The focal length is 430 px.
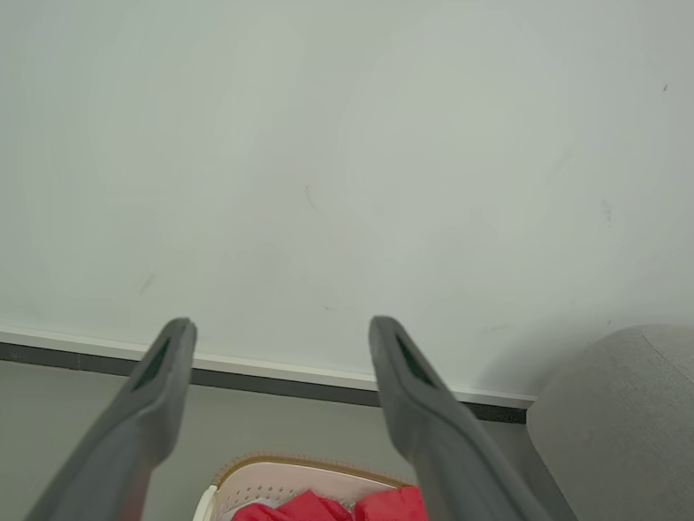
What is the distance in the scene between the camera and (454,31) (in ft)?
1.754

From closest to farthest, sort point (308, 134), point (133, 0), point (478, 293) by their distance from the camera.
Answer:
1. point (133, 0)
2. point (308, 134)
3. point (478, 293)

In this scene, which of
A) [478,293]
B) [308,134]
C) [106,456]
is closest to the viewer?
[106,456]

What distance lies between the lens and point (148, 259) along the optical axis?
594 millimetres

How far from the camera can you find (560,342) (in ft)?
2.654

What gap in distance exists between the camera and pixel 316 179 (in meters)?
0.586

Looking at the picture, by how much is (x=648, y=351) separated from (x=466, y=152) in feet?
1.126

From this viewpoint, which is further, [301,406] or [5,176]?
[301,406]

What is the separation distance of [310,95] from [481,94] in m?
0.208

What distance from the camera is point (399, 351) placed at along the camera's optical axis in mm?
93

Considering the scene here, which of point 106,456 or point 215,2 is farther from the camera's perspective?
point 215,2

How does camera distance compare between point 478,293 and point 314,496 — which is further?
point 478,293

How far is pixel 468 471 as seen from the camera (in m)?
0.067

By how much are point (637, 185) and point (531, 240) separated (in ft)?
0.505

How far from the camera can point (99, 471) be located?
0.061 metres

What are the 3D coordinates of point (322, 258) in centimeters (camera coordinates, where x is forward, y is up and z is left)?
(64.5, 0.2, 3.7)

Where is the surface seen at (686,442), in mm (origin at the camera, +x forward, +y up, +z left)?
(507, -199, -368)

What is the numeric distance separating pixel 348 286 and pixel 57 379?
0.496 metres

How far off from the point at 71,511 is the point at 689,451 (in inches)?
24.69

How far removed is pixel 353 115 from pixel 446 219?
203 millimetres

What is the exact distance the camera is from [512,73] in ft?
1.869

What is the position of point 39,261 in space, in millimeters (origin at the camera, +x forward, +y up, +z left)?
(563, 2, 442)

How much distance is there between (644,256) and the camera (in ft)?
2.438
